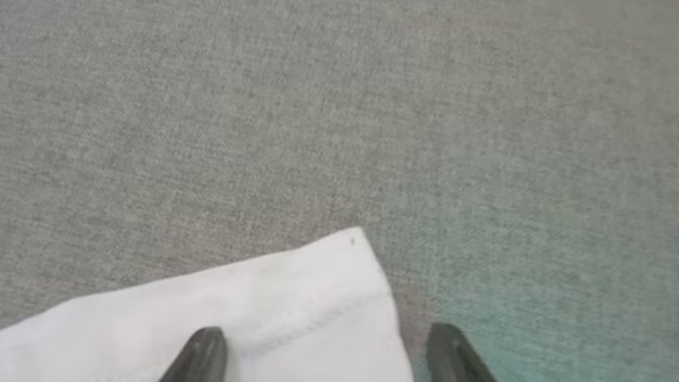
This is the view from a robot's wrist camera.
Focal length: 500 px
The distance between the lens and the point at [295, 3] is sixteen centimetres.
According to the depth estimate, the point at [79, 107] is fourteen centimetres from the camera.
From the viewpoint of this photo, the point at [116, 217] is twelve centimetres away.
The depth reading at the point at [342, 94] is fifteen centimetres.
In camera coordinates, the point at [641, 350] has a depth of eleven centimetres.
